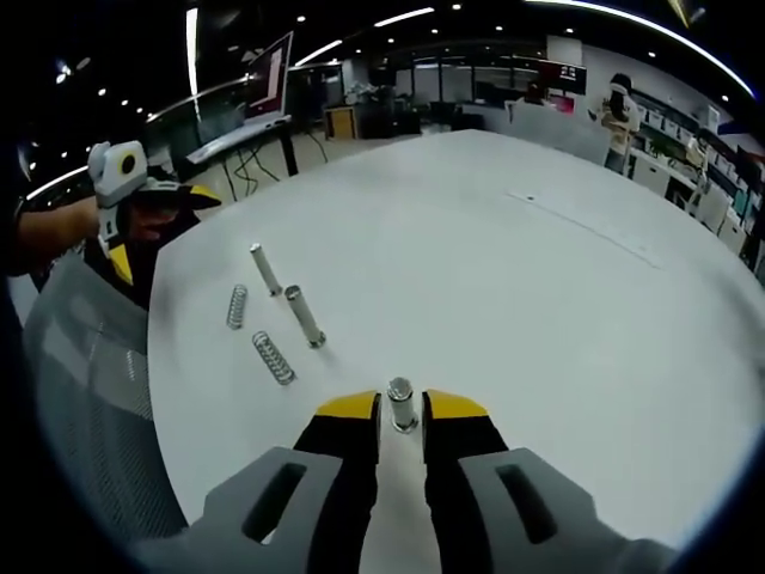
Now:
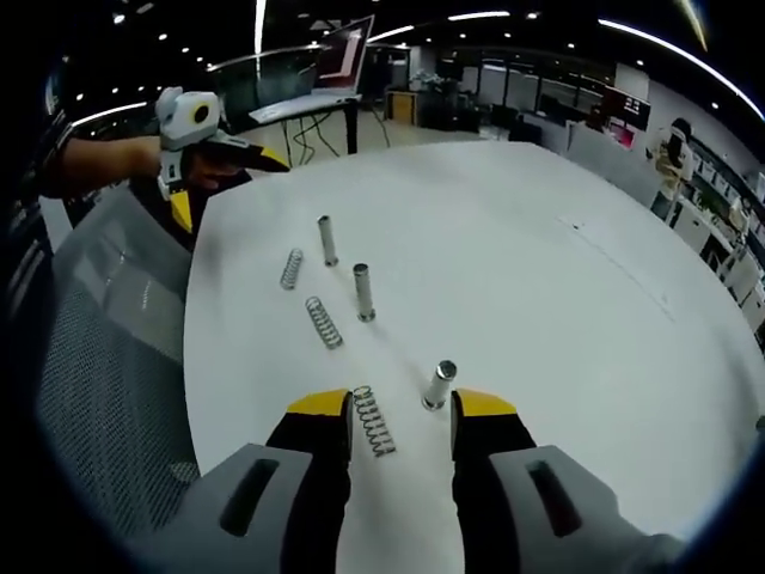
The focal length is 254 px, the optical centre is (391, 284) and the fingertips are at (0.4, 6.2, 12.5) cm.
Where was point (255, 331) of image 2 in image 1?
[211, 379]
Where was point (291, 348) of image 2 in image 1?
[246, 390]
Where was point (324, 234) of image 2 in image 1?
[261, 264]
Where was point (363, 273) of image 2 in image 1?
[296, 295]
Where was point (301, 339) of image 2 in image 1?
[256, 378]
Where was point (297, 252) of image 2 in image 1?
[239, 288]
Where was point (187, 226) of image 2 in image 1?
[128, 279]
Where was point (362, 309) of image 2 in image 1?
[309, 335]
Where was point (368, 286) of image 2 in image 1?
[307, 309]
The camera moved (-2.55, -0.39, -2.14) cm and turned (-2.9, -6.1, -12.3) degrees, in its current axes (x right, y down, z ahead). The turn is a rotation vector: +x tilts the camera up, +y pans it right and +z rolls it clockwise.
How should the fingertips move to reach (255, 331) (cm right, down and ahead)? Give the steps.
In image 1: (211, 379)
Lens distortion: too large to triangulate
Depth by eye: about 21.3 cm
Right of the camera: about -13.0 cm
Down from the camera: about 4.5 cm
Offset = (right, down, depth) - fingertips = (-13.0, 4.5, 21.3) - (0.4, 6.2, 12.5) = (-13.4, -1.7, 8.8) cm
Between the fingers? no
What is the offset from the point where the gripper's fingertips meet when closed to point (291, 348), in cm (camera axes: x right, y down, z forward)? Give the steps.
In image 1: (246, 390)
Lens distortion: too large to triangulate
Depth by eye: about 20.2 cm
Right of the camera: about -8.7 cm
Down from the camera: about 5.5 cm
Offset = (right, down, depth) - fingertips = (-8.7, 5.5, 20.2) - (0.4, 6.2, 12.5) = (-9.1, -0.7, 7.7) cm
Between the fingers? no
